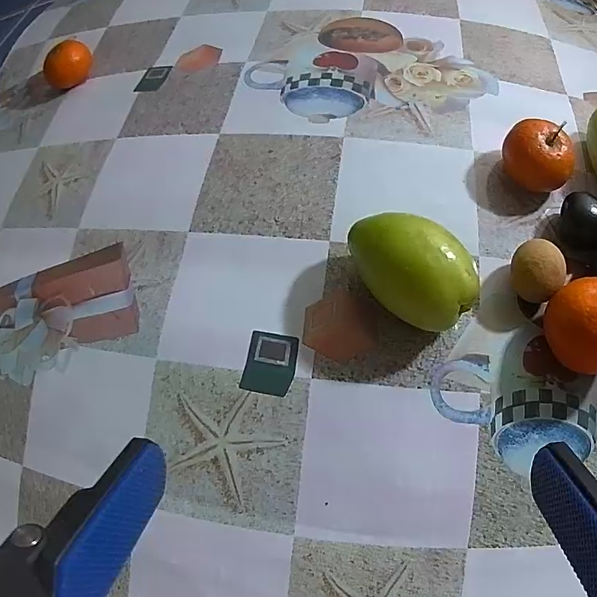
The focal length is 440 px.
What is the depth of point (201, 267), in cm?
18.9
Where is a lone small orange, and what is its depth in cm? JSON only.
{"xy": [66, 64], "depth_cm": 21.9}
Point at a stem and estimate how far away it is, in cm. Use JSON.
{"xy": [555, 133], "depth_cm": 17.5}
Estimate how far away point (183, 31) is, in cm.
25.1
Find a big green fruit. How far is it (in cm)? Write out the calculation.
Location: (413, 279)
Endpoints: (364, 217), (461, 314)
Span in the image = sqrt((461 - 364)^2 + (314 - 217)^2) = 137 px
Actual span: about 5.1 cm
Distance from the camera = focal length * actual span / span in the image = 440 * 5.1 / 137 = 16.4 cm
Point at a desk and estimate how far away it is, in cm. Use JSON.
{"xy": [266, 181], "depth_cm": 20.4}
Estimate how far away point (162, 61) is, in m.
0.241
